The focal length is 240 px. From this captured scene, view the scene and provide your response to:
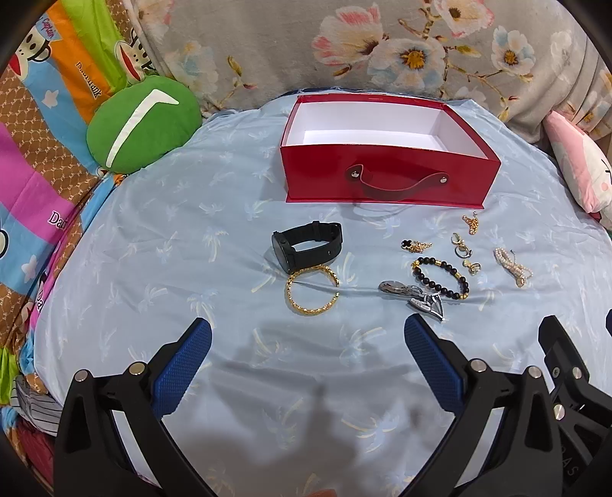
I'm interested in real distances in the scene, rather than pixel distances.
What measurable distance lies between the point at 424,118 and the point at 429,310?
1.419ft

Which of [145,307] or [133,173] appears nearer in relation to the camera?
[145,307]

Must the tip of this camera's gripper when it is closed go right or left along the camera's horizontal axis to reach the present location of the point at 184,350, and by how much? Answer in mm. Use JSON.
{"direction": "left", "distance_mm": 49}

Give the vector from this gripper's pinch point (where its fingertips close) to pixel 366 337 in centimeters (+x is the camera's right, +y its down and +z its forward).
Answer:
(6.0, 5.3, 8.5)

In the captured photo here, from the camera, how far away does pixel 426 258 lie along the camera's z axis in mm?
258

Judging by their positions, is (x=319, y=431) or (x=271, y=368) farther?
(x=271, y=368)

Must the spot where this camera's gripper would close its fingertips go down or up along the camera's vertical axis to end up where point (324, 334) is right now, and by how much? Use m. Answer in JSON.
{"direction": "down", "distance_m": 0.051}

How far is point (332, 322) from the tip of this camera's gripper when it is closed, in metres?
0.111

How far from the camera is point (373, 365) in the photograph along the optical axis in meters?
0.197

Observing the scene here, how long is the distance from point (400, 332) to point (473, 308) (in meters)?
0.098

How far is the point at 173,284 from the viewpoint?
0.276 metres

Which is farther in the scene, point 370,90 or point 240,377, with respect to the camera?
point 370,90

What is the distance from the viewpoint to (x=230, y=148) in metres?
0.484

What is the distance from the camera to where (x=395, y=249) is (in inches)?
10.91

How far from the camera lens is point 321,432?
16.2cm

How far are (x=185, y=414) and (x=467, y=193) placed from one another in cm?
47.0

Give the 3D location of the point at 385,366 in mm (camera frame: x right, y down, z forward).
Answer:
(76, 113, 195)

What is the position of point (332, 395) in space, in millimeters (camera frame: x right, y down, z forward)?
(24, 135, 184)

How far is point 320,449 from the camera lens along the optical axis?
0.498 feet

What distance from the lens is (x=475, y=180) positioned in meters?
0.274

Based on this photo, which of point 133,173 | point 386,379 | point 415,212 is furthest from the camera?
point 133,173

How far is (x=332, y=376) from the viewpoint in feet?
0.641

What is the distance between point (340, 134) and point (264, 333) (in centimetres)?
42.8

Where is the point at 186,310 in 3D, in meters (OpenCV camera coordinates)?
(-0.144, 0.075, 0.252)

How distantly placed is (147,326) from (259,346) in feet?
0.509

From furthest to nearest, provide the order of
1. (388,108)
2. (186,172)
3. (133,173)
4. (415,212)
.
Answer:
(133,173) → (186,172) → (388,108) → (415,212)

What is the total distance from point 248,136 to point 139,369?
55.1cm
